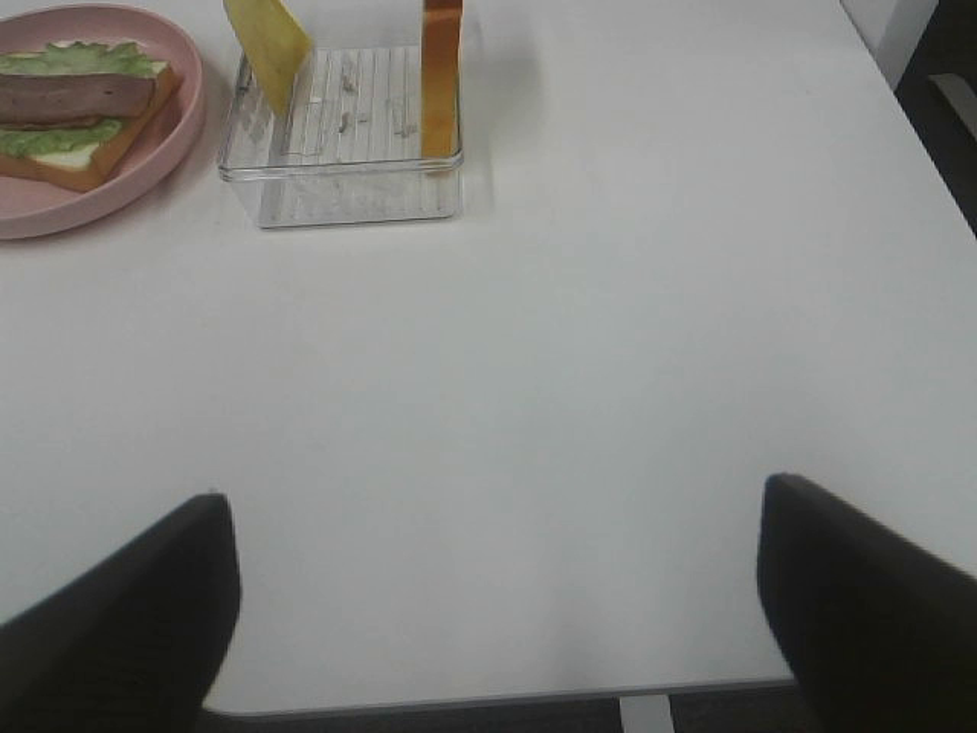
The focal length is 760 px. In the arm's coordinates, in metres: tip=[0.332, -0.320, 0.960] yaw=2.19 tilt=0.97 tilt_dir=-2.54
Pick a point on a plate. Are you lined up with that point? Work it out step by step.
Plate: pixel (35, 206)
Going straight down, the gripper lands: below the picture
Gap right in the picture ≈ -0.252 m
Gap up in the picture ≈ 0.281 m
Picture right, in the arm's axes = (cos(yaw), sin(yaw)) = (cos(2.19), sin(2.19)) = (-0.580, 0.814)
Picture up, in the arm's axes = (-sin(yaw), cos(yaw)) = (-0.814, -0.580)
Move = gap right · picture right + gap up · picture up = -0.252 · (-0.580, 0.814) + 0.281 · (-0.814, -0.580) = (-0.083, -0.368) m
Goal = tip + move = (0.332, -0.320) + (-0.083, -0.368) = (0.249, -0.688) m
Distance to move = √((-0.083)² + (-0.368)²) = 0.377 m
Lined up (within 0.02 m)? 0.377 ≥ 0.02, so no
